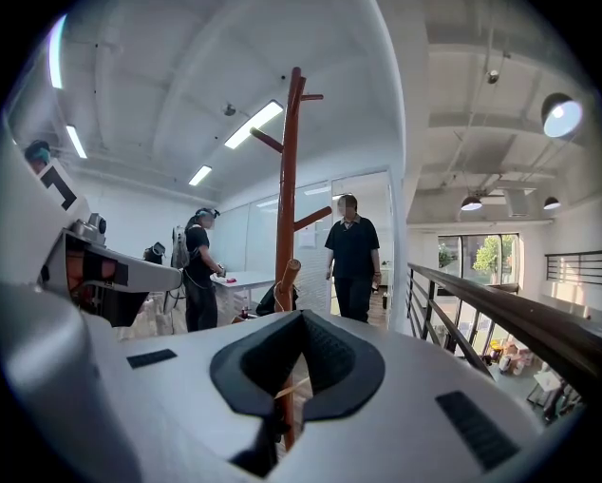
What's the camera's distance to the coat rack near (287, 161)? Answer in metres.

Approximately 0.27 m.

